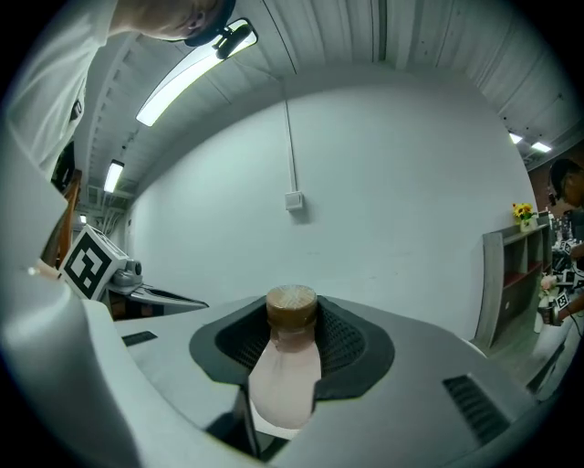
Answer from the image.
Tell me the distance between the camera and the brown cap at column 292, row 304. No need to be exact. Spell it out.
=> eighty-one millimetres
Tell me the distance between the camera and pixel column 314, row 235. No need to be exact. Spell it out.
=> six hundred seventy-seven millimetres
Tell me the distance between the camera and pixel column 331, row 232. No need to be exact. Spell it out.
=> six hundred fifty millimetres
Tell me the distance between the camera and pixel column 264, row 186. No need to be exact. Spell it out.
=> eight hundred three millimetres
